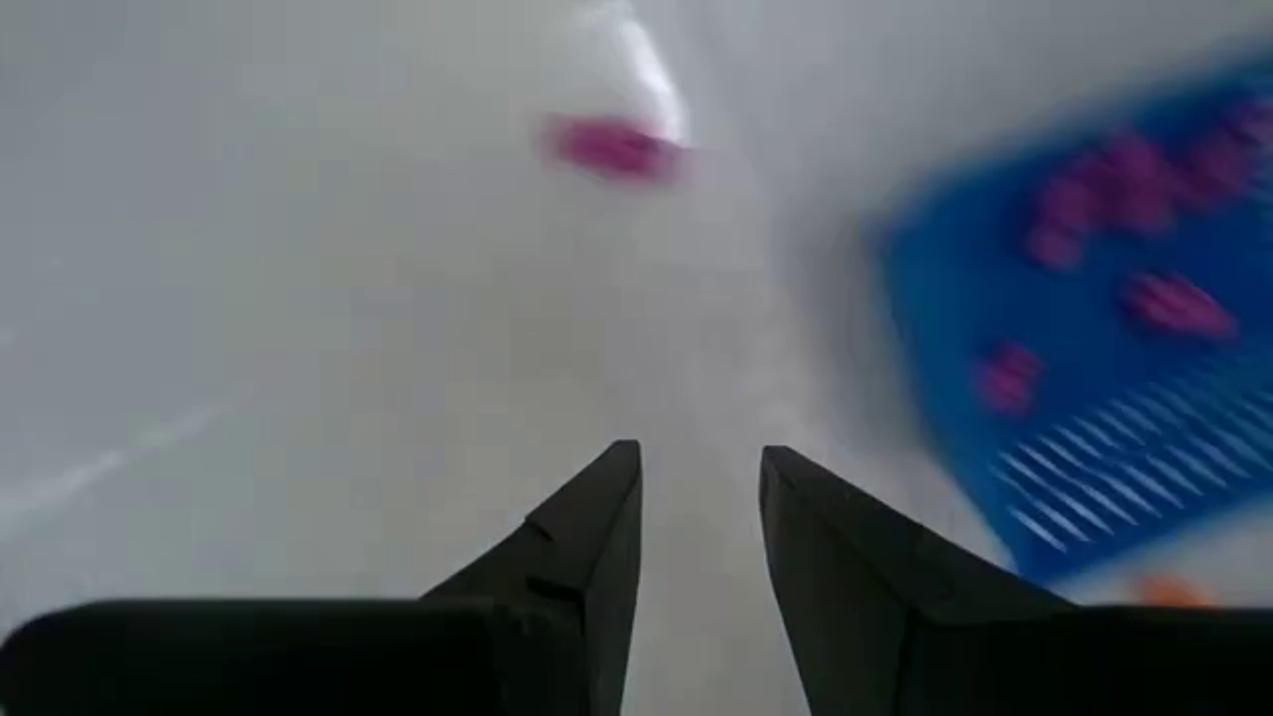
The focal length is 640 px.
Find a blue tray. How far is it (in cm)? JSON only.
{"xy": [1134, 454], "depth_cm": 19.1}
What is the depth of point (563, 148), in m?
0.20
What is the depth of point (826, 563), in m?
0.07
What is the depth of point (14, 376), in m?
0.19
